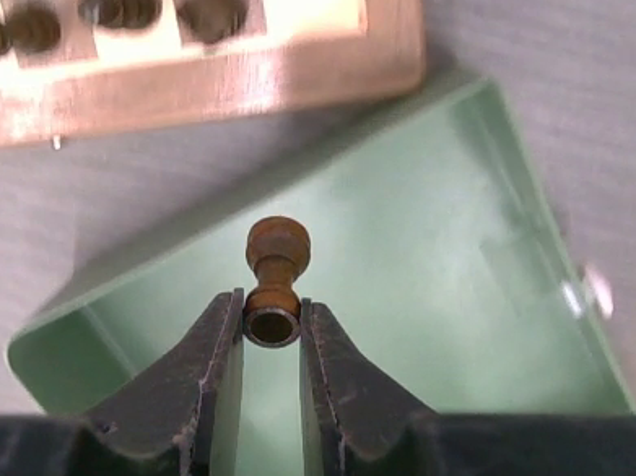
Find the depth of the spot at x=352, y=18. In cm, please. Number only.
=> 21.3
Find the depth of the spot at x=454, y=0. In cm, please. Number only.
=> 23.3
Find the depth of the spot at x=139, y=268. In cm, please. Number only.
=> 22.3
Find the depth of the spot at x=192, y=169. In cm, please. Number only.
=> 26.0
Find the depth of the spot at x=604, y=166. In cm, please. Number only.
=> 25.3
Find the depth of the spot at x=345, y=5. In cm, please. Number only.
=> 21.2
